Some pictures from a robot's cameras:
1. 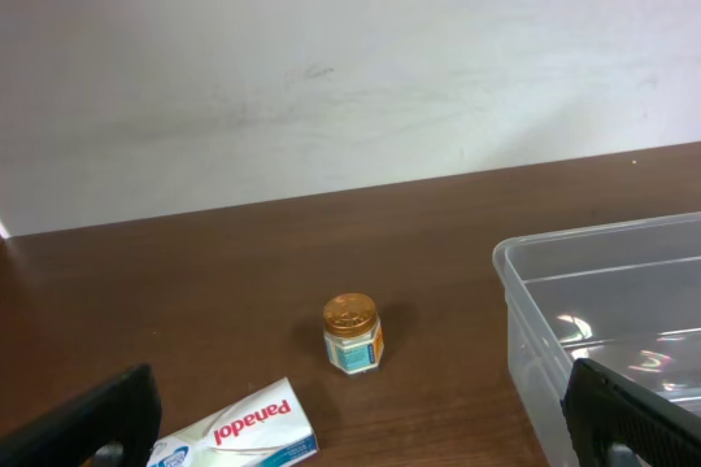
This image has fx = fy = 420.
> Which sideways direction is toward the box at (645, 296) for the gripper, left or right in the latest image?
Right
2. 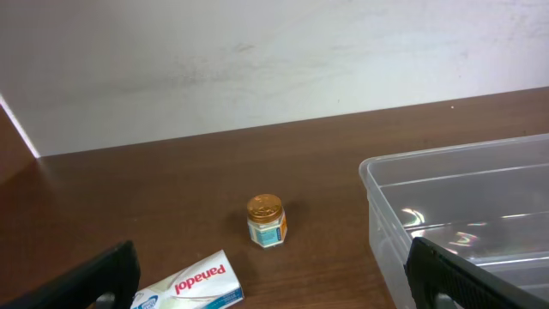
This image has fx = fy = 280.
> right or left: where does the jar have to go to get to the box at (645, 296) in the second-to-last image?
Right
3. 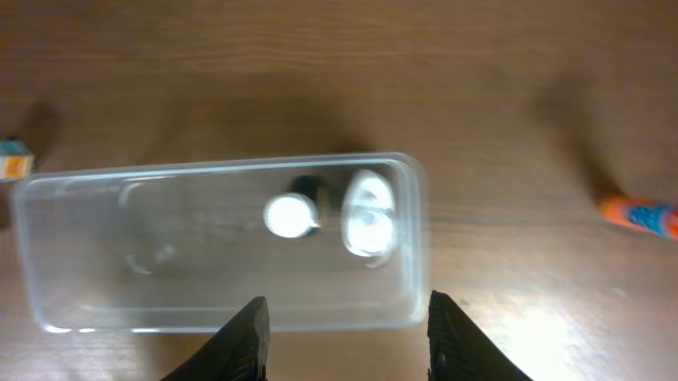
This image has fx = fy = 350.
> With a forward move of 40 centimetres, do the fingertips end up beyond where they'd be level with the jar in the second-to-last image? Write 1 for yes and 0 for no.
1
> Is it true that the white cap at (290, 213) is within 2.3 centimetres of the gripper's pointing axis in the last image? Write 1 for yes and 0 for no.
0
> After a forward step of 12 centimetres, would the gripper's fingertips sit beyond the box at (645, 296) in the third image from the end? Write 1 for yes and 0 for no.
0
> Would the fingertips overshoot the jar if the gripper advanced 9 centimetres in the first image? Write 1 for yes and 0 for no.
0
